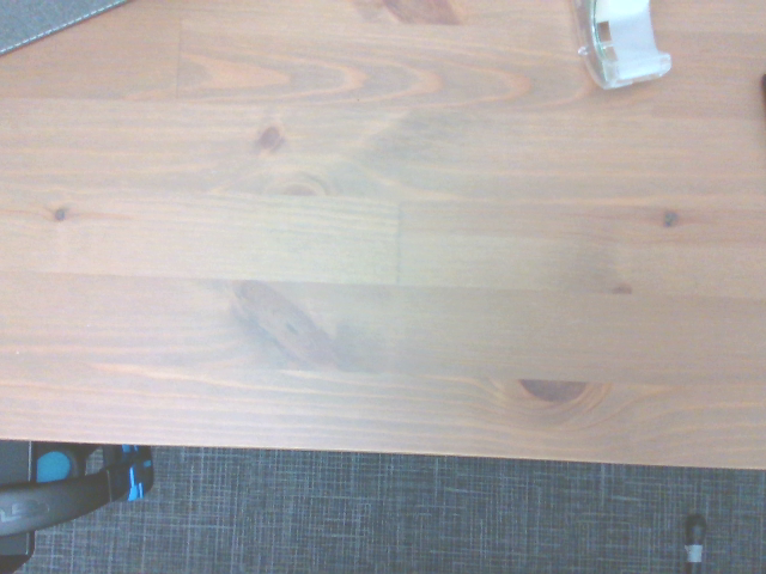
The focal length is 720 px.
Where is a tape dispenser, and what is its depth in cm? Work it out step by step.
Pixel: (621, 43)
Edge pixels: (581, 46), (653, 37)
Span in pixels = √((653 − 581)² + (46 − 37)²) = 73 px
Physical span ≈ 3.8 cm
Depth = focal length × physical span / span in pixels = 720 × 3.8 / 73 = 37.5 cm
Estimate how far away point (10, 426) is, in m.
0.376
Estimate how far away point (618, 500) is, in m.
1.075
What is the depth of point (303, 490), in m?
1.084
